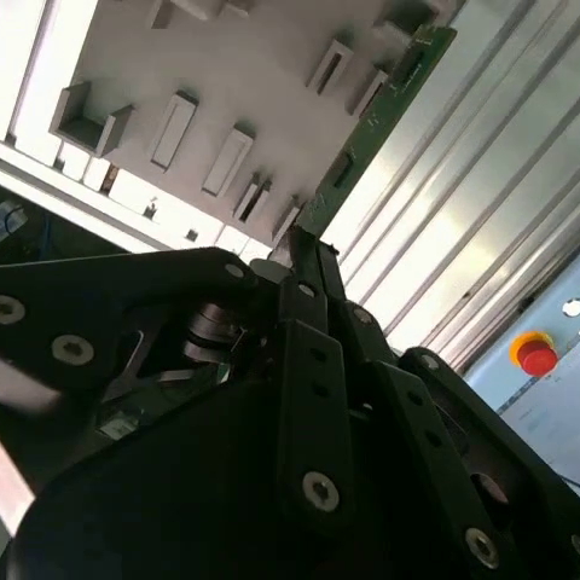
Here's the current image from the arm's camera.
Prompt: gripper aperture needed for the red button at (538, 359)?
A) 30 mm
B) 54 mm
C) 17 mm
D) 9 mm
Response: A

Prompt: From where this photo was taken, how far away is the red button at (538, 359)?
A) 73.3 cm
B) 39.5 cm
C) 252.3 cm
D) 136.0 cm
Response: B

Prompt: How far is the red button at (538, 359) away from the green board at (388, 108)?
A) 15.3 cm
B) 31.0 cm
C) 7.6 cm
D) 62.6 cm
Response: B

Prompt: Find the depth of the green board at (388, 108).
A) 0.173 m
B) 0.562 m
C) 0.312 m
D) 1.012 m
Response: A

